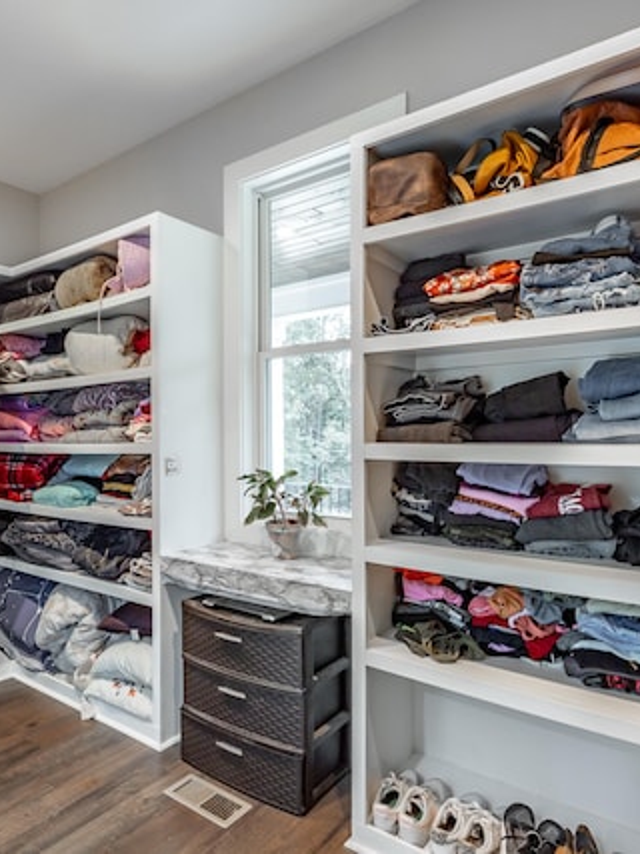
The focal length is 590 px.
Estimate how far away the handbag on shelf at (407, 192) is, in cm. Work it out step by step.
Edge pixels: (366, 188), (448, 188)
Real span across the line of sight ≈ 24.4 cm
Span in pixels = 448 - 366 = 82 px
Depth = focal length * real span / span in pixels = 590 * 24.4 / 82 = 175.6 cm
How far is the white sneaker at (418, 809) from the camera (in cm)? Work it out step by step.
Edge pixels: (434, 778), (408, 843)
Real span across the line of sight ≈ 20.9 cm
Span in pixels = sqrt((434 - 408)^2 + (843 - 778)^2) = 70 px
Depth = focal length * real span / span in pixels = 590 * 20.9 / 70 = 176.2 cm
